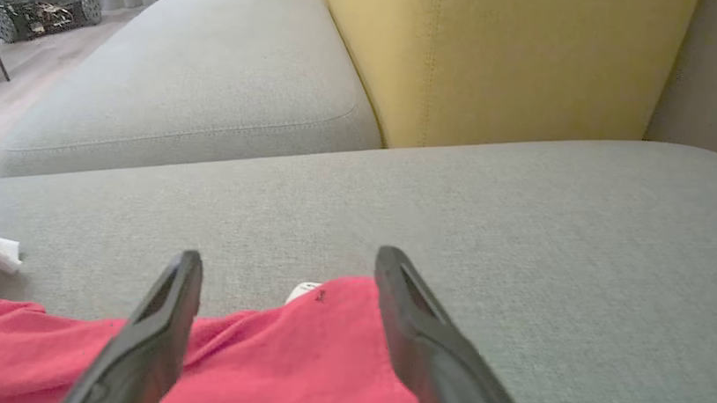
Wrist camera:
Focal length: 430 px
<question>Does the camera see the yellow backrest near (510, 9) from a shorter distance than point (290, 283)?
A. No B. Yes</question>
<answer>A.</answer>
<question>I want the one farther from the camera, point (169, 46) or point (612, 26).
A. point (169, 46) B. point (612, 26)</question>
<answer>A.</answer>
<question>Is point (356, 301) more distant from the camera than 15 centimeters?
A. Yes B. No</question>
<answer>A.</answer>
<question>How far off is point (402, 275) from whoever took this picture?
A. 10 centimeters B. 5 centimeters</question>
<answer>A.</answer>
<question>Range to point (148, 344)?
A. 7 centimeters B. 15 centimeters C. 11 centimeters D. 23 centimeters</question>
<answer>A.</answer>
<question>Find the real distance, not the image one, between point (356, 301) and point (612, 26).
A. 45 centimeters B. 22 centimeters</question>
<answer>A.</answer>
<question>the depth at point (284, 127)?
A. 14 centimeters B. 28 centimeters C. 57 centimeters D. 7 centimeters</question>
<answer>C.</answer>
